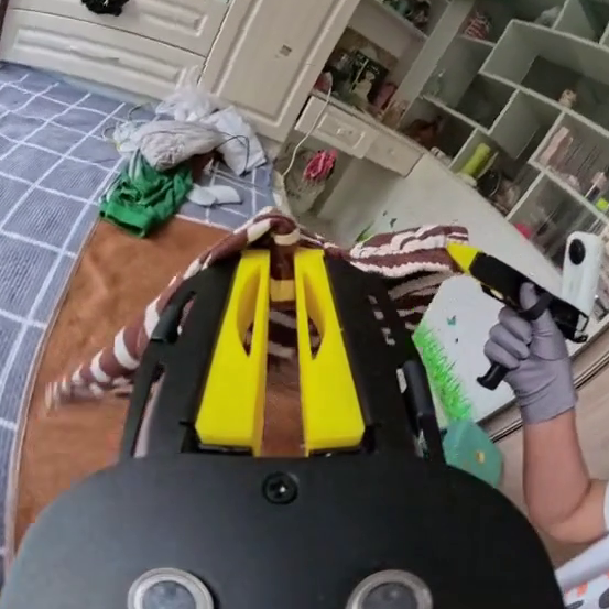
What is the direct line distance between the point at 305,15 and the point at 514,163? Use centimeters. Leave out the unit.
188.8

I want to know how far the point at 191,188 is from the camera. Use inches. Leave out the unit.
44.8

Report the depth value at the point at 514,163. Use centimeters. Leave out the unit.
194.9

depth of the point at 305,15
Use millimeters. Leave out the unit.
1183

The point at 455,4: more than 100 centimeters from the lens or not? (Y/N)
Y

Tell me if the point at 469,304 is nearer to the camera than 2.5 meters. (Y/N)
Y

